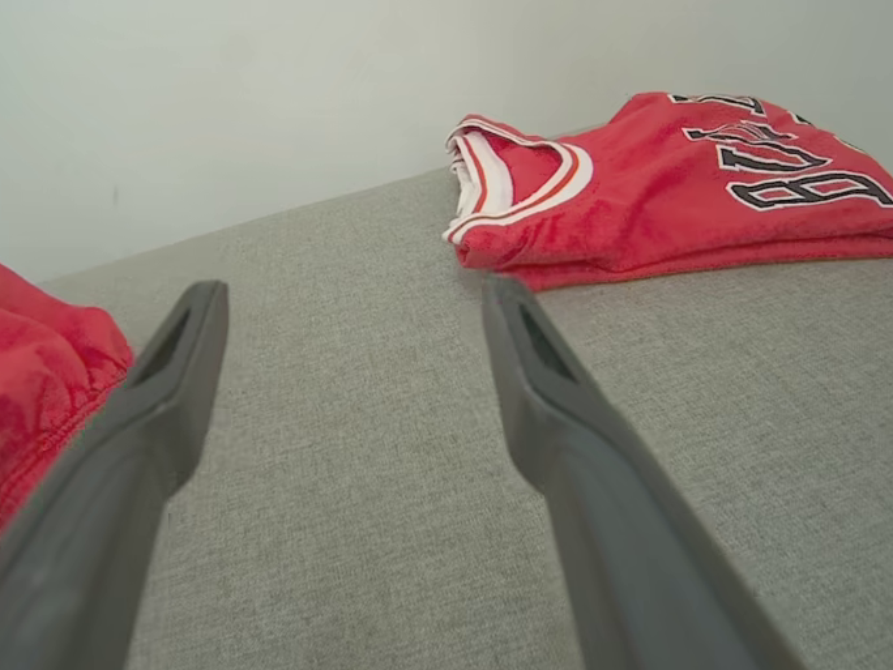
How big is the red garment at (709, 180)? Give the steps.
Physical size ~ 20.3 cm
Opposite edges: (459, 203), (879, 165)
Apparent size = sqrt((879 - 459)**2 + (203 - 165)**2) = 422 px
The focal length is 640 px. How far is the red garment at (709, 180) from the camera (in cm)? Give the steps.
Depth = focal length * physical size / apparent size = 640 * 20.3 / 422 = 30.8 cm
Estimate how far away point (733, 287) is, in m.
0.277
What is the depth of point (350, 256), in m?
0.367
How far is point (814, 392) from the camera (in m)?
0.224
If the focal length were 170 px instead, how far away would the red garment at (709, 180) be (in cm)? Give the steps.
Depth = focal length * physical size / apparent size = 170 * 20.3 / 422 = 8.2 cm
